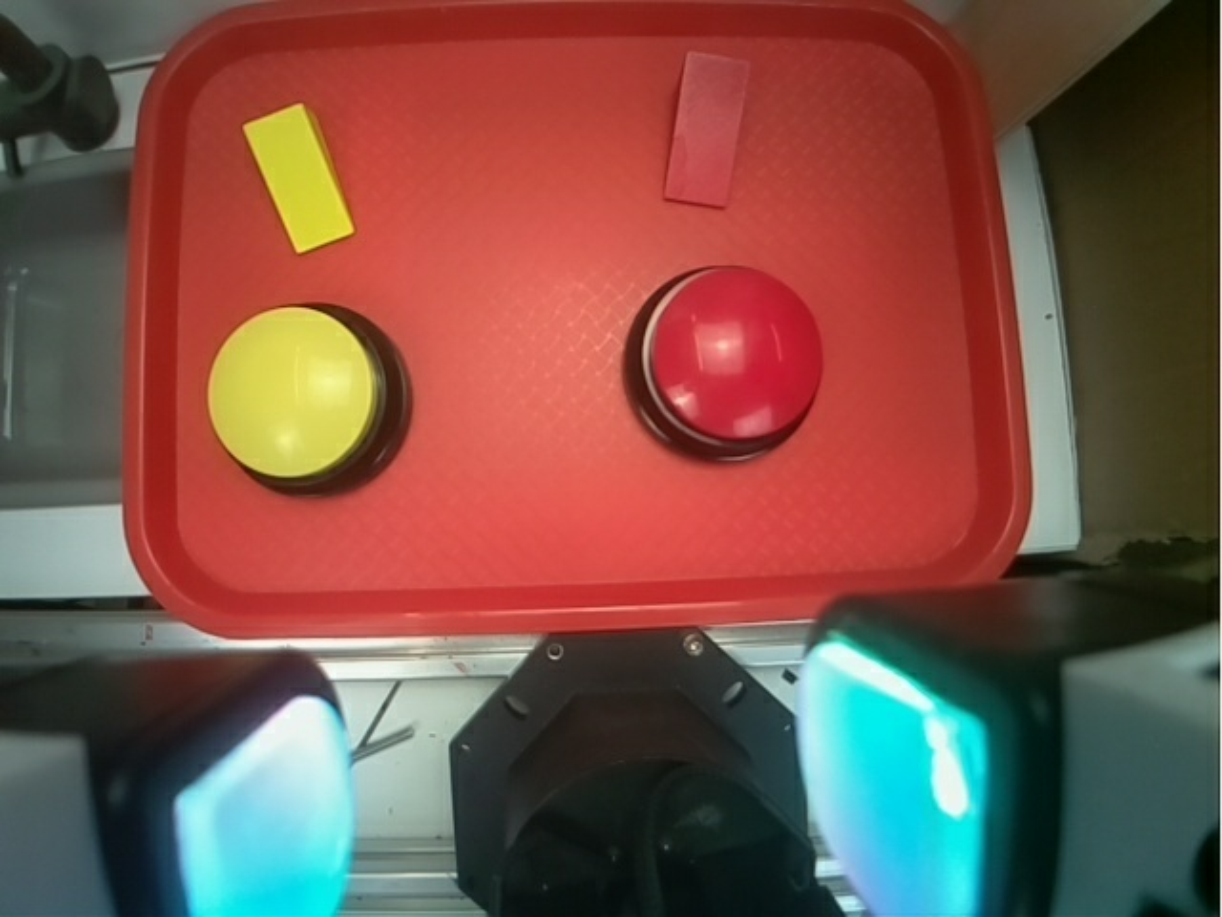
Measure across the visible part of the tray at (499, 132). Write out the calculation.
Actual span ~ 41.9 cm
Opposite edges: (128, 319), (1012, 316)
Apparent span = sqrt((1012 - 128)**2 + (319 - 316)**2) = 884 px
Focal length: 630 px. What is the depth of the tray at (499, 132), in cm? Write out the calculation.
Distance from the camera = focal length * actual span / apparent span = 630 * 41.9 / 884 = 29.9 cm
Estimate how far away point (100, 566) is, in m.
0.302
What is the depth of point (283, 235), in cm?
29.9
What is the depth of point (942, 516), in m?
0.296
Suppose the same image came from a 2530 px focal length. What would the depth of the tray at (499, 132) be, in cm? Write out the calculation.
Distance from the camera = focal length * actual span / apparent span = 2530 * 41.9 / 884 = 119.9 cm
